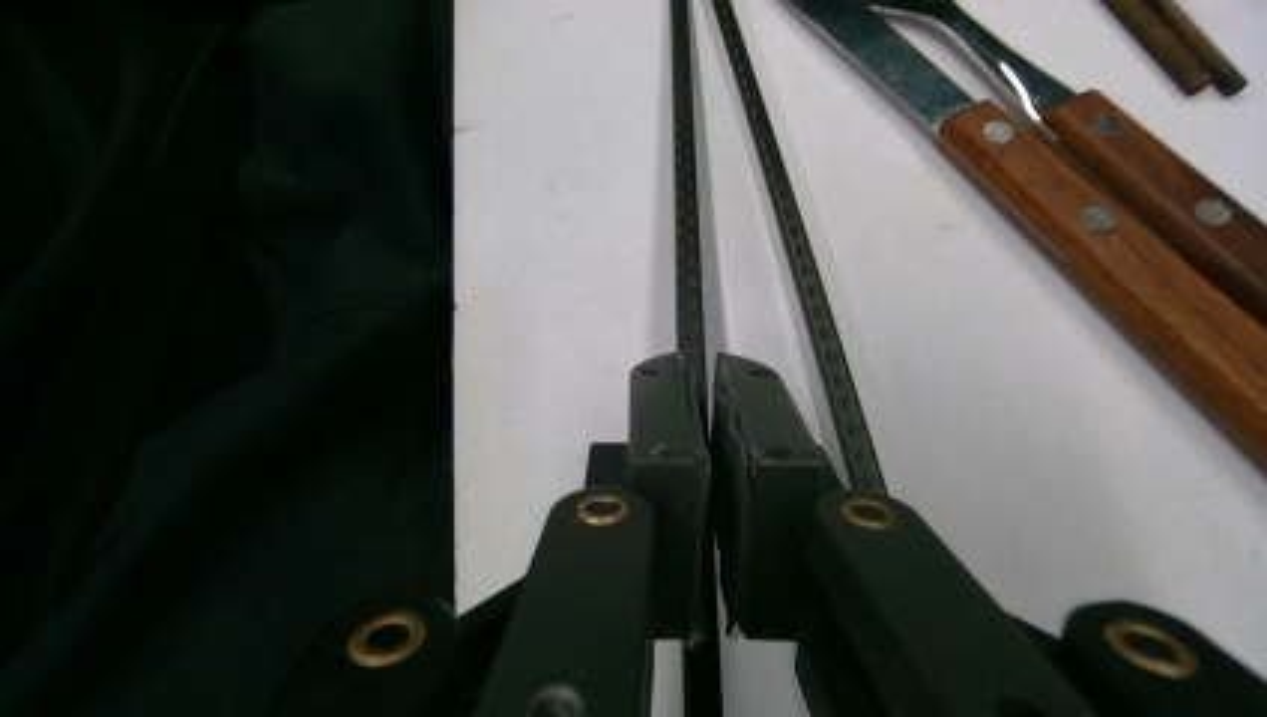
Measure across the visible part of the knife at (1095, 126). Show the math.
Actual size ≈ 1.3 cm
Endpoints: (1073, 154), (1113, 105)
Apparent size = √((1113 − 1073)² + (154 − 105)²) = 63 px
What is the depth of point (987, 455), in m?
0.118
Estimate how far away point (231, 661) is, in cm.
17.1
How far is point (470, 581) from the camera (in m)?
0.115
